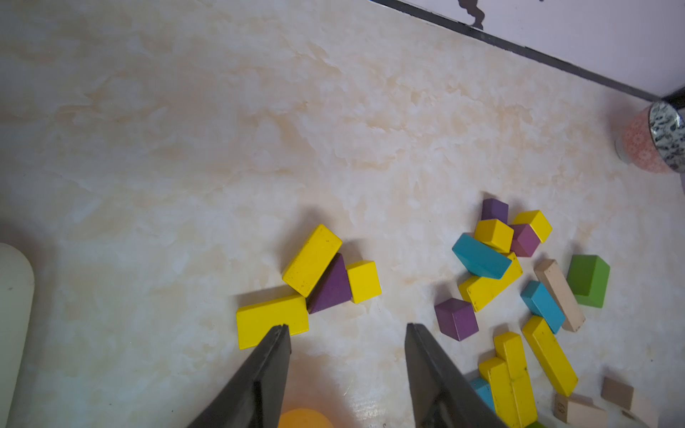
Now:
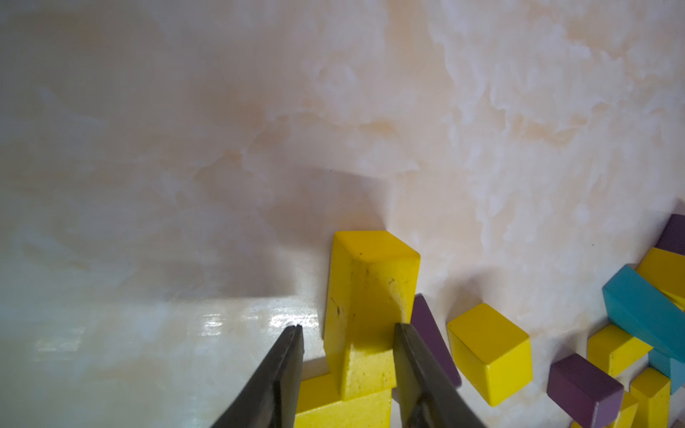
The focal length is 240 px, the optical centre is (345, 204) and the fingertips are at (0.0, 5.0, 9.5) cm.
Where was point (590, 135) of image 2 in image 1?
[400, 163]
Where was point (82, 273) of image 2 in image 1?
[154, 239]
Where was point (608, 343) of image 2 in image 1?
[466, 284]
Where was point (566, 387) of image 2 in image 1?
[444, 317]
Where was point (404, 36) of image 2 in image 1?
[289, 137]
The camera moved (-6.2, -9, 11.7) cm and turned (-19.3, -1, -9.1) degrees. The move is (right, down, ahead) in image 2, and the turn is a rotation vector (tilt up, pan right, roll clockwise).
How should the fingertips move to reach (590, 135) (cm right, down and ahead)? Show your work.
In image 1: (400, 163)
Lens distortion: small
Without the rotation = (400, 163) rotated by (19.3, 1, 9.1) degrees = (425, 82)
Shift in x = 425 − 590 = -165 px
Pixels from centre = 425 − 345 = 80 px
Depth = (focal length × move right − pixels from centre × move ahead) / shift = (240 × (-6.2) − 80 × 11.7) / (-165) = (-1488 − 936) / (-165) = -2424 / (-165) = 14.7 cm
Right of the camera ≈ 15.1 cm
Down from the camera ≈ -4.0 cm
Offset = (right, down, depth) − fingertips = (15.1, -4.0, 14.7) − (0.0, 5.0, 9.5) = (15.1, -9.0, 5.2) cm
If I closed now, would that point be between the fingertips? no
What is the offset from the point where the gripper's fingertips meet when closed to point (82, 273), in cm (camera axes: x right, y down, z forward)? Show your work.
In image 1: (154, 239)
Lens distortion: small
Without the rotation = (154, 239) rotated by (19.3, 1, 9.1) degrees = (159, 127)
Shift in y = 127 − 273 = -146 px
Pixels from centre = 127 − 204 = -77 px
Depth = (focal length × move down − pixels from centre × move ahead) / shift = (240 × (-9) − (-77) × 11.7) / (-146) = (-2160 − (-900.9)) / (-146) = -1259.1 / (-146) = 8.6 cm
Right of the camera ≈ -9.5 cm
Down from the camera ≈ 2.3 cm
Offset = (right, down, depth) − fingertips = (-9.5, 2.3, 8.6) − (0.0, 5.0, 9.5) = (-9.5, -2.7, -0.9) cm
If I closed now, would that point be between the fingertips? no
